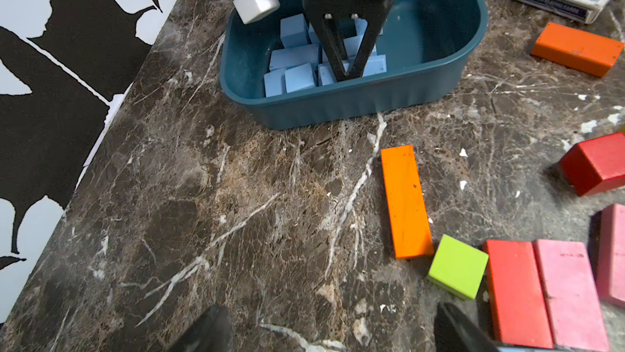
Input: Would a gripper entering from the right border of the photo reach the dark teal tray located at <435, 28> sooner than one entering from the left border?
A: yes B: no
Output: A
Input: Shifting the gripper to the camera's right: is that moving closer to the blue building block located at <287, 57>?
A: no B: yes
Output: A
